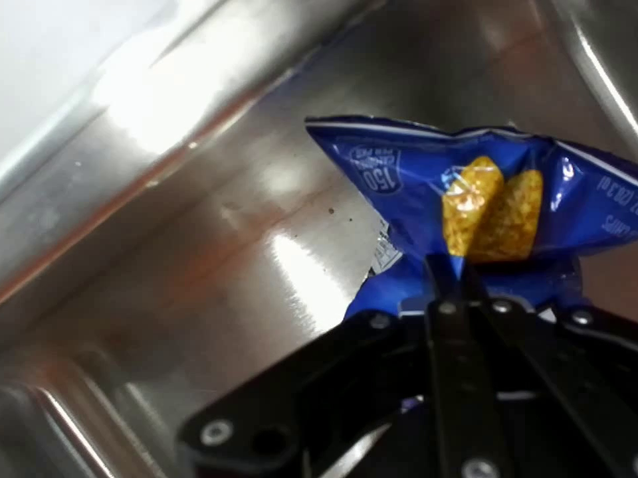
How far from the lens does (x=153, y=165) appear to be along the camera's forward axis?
157 mm

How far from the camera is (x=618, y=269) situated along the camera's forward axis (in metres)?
0.22

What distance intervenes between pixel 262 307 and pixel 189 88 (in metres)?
0.16

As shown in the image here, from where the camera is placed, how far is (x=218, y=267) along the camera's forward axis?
28.1cm

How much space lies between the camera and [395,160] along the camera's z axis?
0.15 metres

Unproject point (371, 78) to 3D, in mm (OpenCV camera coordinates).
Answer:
(25, -76, 226)

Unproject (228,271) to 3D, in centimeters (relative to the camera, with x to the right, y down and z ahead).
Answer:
(-5.1, 1.8, 28.1)

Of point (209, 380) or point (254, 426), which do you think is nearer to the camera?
point (254, 426)

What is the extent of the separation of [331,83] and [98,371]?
22.8 centimetres

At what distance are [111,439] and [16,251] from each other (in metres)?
0.18

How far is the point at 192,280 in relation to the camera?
28.8 cm

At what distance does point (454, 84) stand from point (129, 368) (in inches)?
9.94

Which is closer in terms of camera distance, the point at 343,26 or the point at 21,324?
the point at 343,26

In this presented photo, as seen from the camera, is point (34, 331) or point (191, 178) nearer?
point (191, 178)

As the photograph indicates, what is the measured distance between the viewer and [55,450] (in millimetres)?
310

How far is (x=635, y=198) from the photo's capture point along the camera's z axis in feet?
0.44

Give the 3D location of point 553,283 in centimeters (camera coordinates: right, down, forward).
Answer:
(7.4, 1.4, 14.8)

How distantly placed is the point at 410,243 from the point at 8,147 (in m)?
0.14

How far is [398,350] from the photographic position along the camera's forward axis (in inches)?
4.56

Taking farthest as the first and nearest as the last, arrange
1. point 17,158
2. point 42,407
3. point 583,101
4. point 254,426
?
point 42,407 > point 583,101 > point 17,158 > point 254,426

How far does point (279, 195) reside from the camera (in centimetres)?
26.1

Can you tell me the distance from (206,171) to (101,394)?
6.50 inches

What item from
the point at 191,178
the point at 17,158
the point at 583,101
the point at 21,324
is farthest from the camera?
the point at 21,324
